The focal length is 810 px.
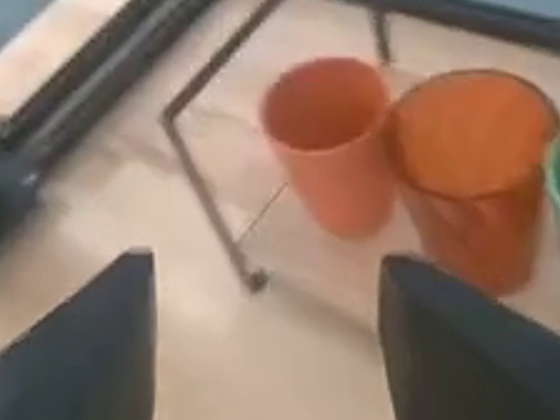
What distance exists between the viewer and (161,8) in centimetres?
80.6

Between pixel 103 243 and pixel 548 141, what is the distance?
0.364 meters

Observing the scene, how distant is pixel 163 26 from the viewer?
2.596 feet

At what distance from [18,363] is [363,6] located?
2.352 ft

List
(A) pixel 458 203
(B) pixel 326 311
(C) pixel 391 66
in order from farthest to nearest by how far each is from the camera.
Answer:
1. (C) pixel 391 66
2. (B) pixel 326 311
3. (A) pixel 458 203

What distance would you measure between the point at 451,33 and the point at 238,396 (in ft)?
1.181

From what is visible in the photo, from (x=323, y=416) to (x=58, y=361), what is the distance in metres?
0.463

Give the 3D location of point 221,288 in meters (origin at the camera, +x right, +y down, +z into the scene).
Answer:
(-0.044, 0.057, 0.597)

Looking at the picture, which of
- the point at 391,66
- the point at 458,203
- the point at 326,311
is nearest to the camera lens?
the point at 458,203

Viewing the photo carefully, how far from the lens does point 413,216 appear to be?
44.9 centimetres

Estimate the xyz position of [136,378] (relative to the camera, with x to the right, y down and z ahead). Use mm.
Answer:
(-15, 17, 83)

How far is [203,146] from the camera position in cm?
69.2

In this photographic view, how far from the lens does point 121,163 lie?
0.704 m

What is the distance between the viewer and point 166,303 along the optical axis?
0.601m

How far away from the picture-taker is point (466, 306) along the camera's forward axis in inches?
3.52

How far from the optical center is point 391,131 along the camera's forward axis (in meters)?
0.443

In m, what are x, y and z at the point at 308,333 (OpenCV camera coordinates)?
(0.018, 0.082, 0.557)

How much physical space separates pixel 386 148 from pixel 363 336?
15.3cm

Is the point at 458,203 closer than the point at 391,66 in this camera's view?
Yes

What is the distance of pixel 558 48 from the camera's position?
0.655m

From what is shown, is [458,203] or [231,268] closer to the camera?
[458,203]

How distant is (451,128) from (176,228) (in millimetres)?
265
